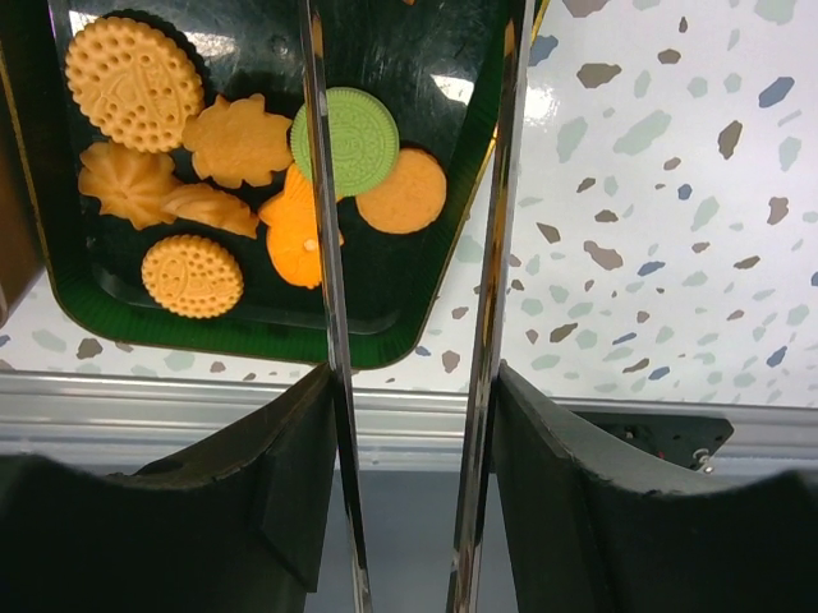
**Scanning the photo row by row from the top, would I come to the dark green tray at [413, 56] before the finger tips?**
Yes.

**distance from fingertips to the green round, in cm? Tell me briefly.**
11.0 cm.

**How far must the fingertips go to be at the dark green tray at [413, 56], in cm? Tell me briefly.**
Estimated at 13.3 cm.

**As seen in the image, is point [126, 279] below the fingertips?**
No.

